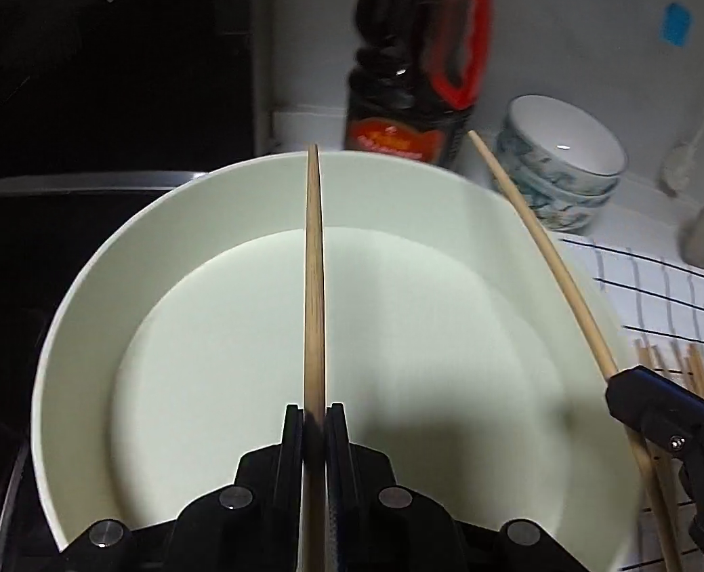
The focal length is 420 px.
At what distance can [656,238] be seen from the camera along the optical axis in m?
0.411

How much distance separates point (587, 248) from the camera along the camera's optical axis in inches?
13.10

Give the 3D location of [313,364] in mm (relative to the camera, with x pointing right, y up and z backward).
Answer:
(-13, -27, -139)

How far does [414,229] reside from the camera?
0.936 ft

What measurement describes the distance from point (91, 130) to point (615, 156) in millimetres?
465

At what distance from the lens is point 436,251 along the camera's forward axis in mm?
288

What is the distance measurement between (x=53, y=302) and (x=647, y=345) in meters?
0.485

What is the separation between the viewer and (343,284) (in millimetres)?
259

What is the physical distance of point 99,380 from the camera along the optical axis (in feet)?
0.599

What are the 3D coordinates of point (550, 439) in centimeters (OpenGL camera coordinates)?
(11.7, -8.6, -21.0)

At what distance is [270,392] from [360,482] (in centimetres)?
13.3

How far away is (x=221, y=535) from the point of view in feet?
0.204

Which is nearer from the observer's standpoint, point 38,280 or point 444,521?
point 444,521

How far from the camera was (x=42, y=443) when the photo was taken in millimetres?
120

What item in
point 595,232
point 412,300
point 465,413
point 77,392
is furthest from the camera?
point 595,232

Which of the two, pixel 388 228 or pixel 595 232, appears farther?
pixel 595 232

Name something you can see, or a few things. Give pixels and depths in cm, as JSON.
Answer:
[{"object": "wooden chopstick", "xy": [314, 280], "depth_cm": 16.7}, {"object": "big white bowl", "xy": [206, 348], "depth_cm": 22.0}, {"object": "dark sauce bottle", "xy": [416, 43], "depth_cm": 24.3}]

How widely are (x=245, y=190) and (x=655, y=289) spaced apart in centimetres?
37.3
